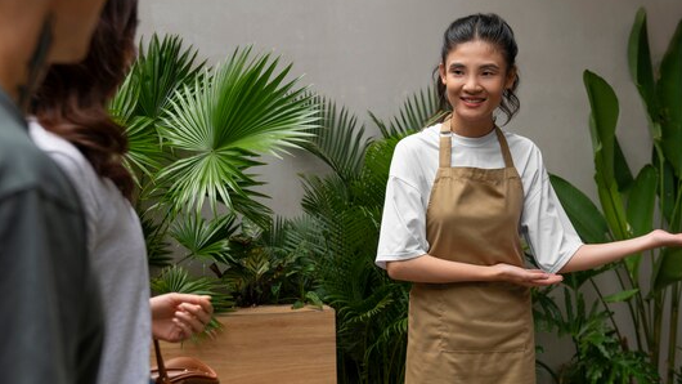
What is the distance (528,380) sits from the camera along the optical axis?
3219 mm

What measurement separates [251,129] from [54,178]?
4.35 m

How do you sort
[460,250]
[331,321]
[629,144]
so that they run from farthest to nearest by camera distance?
[629,144] → [331,321] → [460,250]

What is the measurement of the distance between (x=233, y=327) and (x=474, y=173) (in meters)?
1.92

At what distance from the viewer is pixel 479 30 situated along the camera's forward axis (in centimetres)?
326

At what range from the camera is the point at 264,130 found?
4.92 metres

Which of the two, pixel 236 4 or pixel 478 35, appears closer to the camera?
pixel 478 35

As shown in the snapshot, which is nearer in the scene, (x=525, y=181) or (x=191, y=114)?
(x=525, y=181)

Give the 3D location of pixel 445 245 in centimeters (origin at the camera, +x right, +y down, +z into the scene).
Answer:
(31, 16, 317)

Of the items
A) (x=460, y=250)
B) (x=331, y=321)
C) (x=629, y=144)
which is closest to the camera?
(x=460, y=250)

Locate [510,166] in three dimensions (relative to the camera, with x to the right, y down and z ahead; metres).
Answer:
(0.52, -0.08, 3.29)

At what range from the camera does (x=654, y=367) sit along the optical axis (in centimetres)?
553

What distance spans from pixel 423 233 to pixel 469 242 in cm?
13

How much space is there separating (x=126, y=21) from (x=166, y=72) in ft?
12.3

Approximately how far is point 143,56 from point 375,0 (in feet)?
4.51

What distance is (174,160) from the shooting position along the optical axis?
209 inches

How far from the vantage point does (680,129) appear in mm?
5863

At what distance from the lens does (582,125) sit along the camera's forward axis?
243 inches

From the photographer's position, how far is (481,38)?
3250 mm

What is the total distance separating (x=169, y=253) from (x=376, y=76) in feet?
5.00

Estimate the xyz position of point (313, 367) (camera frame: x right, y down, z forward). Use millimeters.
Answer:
(-126, 801, 4919)

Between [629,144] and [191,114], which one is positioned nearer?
[191,114]

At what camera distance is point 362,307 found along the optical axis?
5.25m
